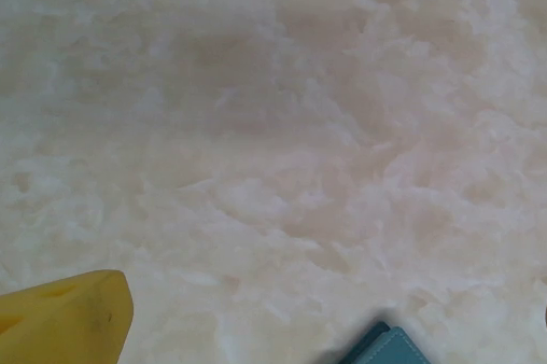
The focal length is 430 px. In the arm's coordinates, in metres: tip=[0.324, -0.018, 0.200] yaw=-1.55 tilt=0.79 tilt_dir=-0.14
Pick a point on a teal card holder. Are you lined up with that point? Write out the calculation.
Teal card holder: pixel (384, 363)
Going straight down, the gripper lands at: (290, 287)
Offset right in the image: about 0.056 m
Offset up in the image: about -0.042 m
Image right, in the arm's axes = (cos(yaw), sin(yaw)) = (cos(-1.55), sin(-1.55)) = (0.021, -1.000)
Image up, in the arm's axes = (-sin(yaw), cos(yaw)) = (1.000, 0.021)
Move = offset right * image right + offset up * image up = 0.056 * (0.021, -1.000) + (-0.042) * (1.000, 0.021) = (-0.041, -0.057) m
New position = tip + move = (0.324, -0.018) + (-0.041, -0.057) = (0.283, -0.075) m
Distance to move = sqrt((-0.041)^2 + (-0.057)^2) = 0.070 m
Lined up (within 0.02 m)? 0.070 >= 0.02, so no
